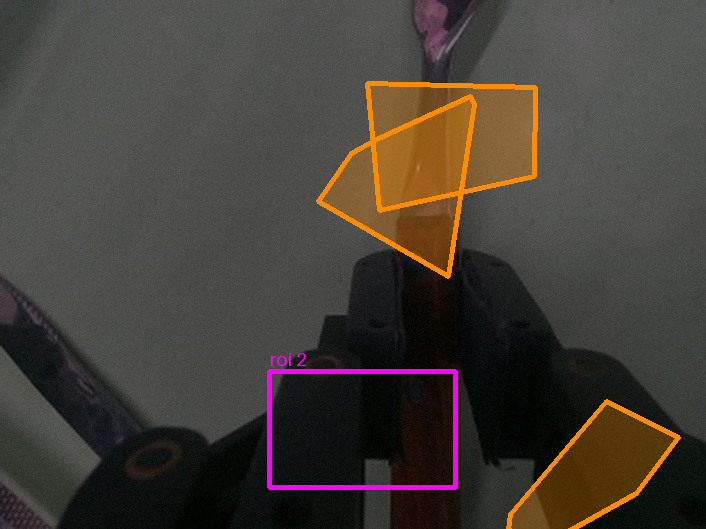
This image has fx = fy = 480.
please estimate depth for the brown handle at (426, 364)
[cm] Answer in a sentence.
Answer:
Measured from the camera, the brown handle at (426, 364) is 9.1 cm away.
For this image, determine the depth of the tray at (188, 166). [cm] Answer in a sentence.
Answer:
In camera coordinates, the tray at (188, 166) has a depth of 13.6 cm.
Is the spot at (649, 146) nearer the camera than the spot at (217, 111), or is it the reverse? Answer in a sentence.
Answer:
Of the spot at (649, 146) and the spot at (217, 111), the camera is closer to the spot at (649, 146).
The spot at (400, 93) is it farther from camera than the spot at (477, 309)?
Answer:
yes
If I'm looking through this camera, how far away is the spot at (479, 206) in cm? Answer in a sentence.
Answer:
Along the camera's viewing axis, the spot at (479, 206) is 11.5 cm out.
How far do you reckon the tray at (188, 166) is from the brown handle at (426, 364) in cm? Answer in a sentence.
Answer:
distance from the tray at (188, 166) to the brown handle at (426, 364) is roughly 8.8 cm
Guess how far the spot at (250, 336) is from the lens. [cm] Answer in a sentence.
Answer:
The distance from the camera to the spot at (250, 336) is 13.0 cm.
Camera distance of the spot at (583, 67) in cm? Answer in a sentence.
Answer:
The spot at (583, 67) is at a depth of 11.0 cm.
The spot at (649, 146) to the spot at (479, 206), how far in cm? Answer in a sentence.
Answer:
The spot at (479, 206) lies at a distance from the spot at (649, 146) of about 4.1 cm.
